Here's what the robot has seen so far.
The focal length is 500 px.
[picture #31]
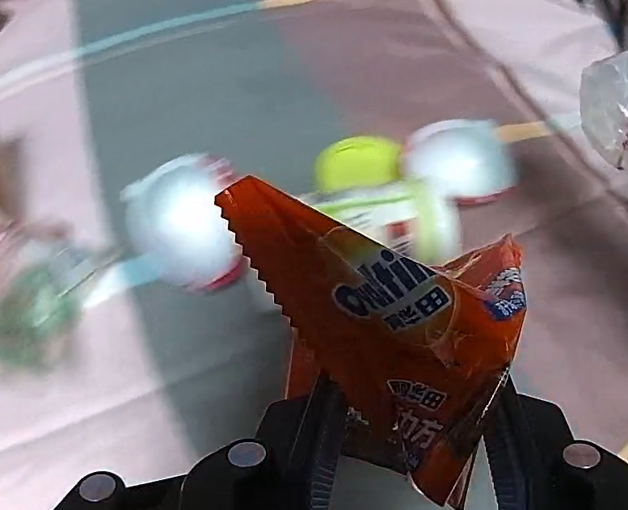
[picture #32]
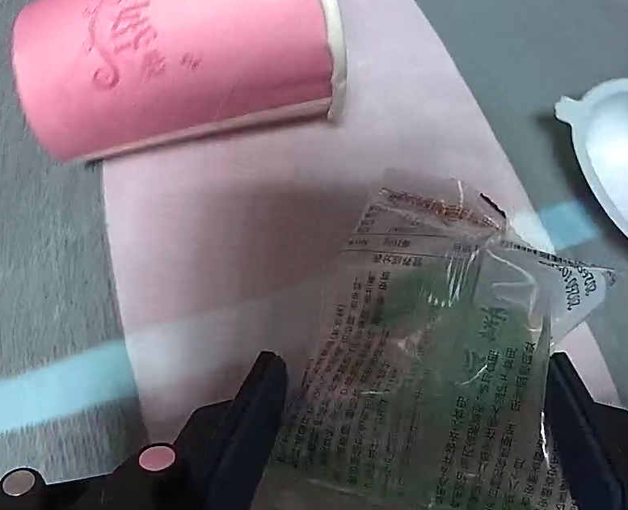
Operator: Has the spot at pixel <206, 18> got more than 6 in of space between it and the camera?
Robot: No.
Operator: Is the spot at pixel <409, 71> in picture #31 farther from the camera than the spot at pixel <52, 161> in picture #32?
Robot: Yes.
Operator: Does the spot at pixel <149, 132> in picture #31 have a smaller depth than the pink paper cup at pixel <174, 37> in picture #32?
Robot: No.
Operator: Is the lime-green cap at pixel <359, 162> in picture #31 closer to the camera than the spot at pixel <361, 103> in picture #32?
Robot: No.
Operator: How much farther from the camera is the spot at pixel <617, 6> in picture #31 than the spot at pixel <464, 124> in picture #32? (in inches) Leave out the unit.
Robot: 12.9
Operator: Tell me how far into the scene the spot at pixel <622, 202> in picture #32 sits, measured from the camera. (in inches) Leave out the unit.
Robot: 5.4
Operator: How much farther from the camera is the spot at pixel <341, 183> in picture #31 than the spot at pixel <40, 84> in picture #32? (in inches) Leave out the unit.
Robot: 6.7
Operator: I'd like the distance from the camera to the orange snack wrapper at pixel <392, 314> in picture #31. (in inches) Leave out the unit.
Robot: 3.7
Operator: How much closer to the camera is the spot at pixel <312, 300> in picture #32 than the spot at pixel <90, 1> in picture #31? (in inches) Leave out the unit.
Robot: 9.1
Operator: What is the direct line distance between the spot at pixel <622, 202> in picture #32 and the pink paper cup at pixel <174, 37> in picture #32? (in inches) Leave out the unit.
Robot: 5.6
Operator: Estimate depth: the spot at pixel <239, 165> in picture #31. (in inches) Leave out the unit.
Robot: 11.2
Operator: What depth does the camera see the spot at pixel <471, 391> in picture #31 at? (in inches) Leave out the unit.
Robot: 3.7
